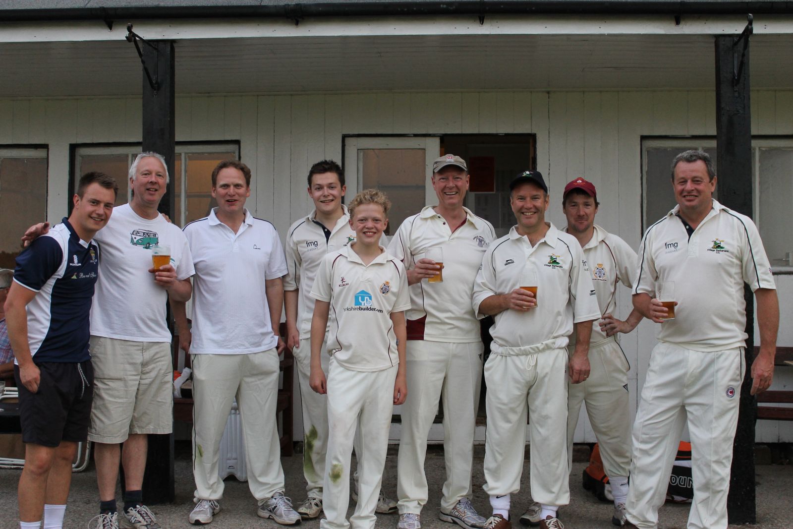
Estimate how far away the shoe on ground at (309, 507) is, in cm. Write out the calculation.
Edges: (297, 508), (322, 508)
True span ≈ 14.3 cm
Apparent span = 322 - 297 = 25 px
Focal length ≈ 680 px
Distance from the camera = focal length * true span / apparent span = 680 * 14.3 / 25 = 389.0 cm
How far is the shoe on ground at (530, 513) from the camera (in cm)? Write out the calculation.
Edges: (534, 502), (534, 526)
True span ≈ 13.7 cm
Apparent span = 526 - 502 = 24 px
Distance from the camera = focal length * true span / apparent span = 680 * 13.7 / 24 = 388.2 cm
